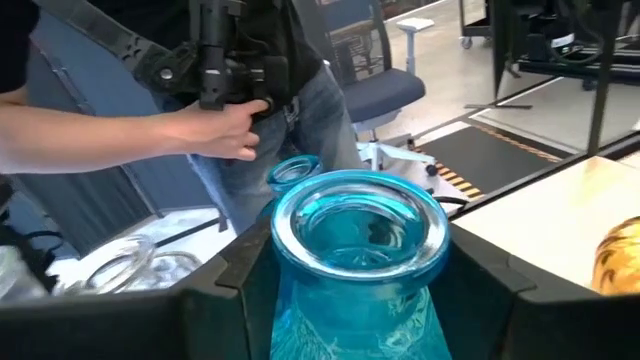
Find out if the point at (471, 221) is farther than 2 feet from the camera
no
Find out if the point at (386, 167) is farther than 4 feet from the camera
yes
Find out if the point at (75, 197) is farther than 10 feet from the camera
no
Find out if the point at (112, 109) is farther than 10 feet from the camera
no
